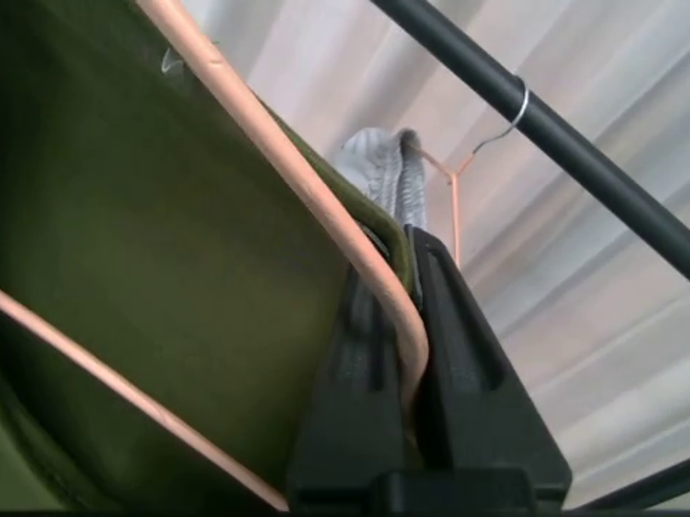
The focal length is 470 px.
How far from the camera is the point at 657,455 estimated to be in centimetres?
103.5

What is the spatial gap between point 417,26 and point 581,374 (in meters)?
1.000

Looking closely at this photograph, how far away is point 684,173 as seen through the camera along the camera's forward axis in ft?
2.483

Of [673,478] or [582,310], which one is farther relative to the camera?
[582,310]

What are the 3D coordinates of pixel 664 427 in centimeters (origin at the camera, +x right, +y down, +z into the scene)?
(71.5, 37.8, 99.9)

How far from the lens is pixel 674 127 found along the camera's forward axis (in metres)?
0.739

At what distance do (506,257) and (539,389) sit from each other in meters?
0.379

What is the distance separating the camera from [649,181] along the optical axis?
783 mm

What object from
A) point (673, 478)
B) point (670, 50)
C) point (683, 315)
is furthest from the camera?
point (683, 315)

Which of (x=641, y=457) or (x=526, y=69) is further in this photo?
(x=641, y=457)

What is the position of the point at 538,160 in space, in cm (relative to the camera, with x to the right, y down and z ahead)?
(38.3, -19.5, 89.9)

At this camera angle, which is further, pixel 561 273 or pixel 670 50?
pixel 561 273

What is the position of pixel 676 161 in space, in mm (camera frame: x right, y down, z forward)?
(562, -165, 757)

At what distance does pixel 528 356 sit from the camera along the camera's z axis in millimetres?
1110

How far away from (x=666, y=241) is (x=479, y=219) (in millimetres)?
717

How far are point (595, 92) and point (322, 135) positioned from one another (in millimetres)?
612

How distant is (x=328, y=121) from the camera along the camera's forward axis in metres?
1.117

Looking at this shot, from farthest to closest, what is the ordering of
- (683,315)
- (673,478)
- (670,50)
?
(683,315) → (670,50) → (673,478)

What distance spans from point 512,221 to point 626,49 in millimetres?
370

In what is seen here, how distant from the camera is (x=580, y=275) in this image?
3.080ft

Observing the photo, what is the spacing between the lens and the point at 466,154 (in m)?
0.979

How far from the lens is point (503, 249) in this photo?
1.001 meters

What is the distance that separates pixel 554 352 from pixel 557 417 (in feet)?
0.649
